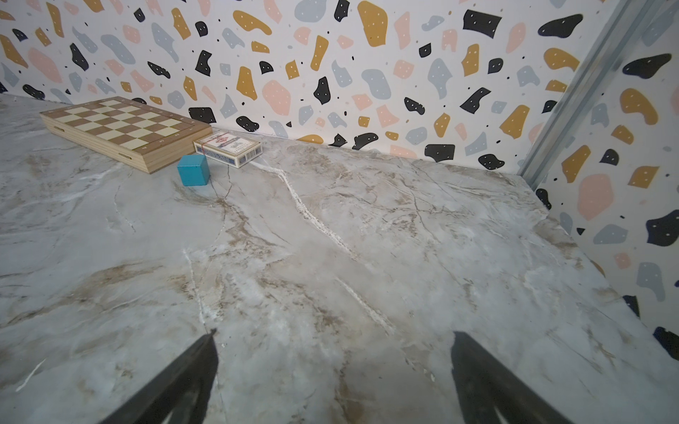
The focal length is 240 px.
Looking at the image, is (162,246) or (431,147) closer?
(162,246)

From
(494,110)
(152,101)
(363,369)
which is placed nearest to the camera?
(363,369)

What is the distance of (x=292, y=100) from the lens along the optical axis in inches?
18.23

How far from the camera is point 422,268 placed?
0.253 meters

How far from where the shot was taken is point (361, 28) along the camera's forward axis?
382 millimetres

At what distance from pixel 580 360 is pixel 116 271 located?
0.410 m

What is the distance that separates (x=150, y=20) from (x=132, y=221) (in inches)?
14.76

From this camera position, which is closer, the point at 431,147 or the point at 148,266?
the point at 148,266

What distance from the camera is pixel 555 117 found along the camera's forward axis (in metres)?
0.396

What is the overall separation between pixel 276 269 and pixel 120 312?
0.127m

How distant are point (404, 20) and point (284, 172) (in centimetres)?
28.9

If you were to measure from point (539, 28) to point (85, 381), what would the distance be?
616 mm

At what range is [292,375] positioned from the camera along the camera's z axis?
17.0 centimetres

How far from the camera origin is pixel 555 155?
1.353ft

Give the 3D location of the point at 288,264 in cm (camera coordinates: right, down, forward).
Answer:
(-4.7, 5.1, 24.2)

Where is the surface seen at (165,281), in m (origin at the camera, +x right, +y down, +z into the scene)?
(-0.154, 0.060, 0.216)

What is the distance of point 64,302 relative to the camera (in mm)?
194

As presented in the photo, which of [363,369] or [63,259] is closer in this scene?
[363,369]

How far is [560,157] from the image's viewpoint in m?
0.406

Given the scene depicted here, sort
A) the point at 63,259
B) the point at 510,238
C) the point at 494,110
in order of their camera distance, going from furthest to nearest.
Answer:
1. the point at 494,110
2. the point at 510,238
3. the point at 63,259

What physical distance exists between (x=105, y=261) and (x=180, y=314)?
10.3cm

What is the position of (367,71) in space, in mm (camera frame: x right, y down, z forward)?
(58, -226, 415)

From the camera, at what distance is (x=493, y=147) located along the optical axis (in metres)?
0.449
